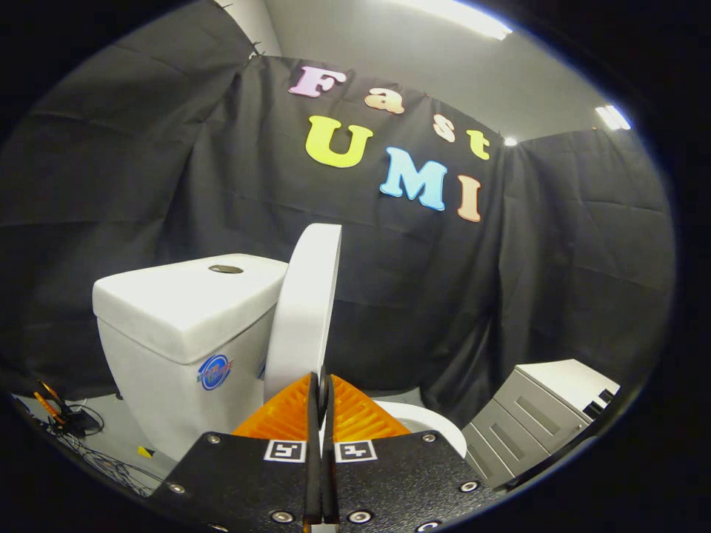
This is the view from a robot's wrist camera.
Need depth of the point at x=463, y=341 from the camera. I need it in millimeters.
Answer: Roughly 1134 millimeters.
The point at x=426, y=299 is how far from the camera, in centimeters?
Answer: Roughly 112.5 centimeters.
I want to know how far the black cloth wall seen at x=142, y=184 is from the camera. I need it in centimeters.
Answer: Roughly 57.8 centimeters.
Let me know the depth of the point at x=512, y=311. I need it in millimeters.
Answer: Roughly 1004 millimeters.
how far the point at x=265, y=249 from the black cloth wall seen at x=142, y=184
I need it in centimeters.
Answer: Roughly 59.9 centimeters.
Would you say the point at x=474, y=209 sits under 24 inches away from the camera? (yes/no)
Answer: No.
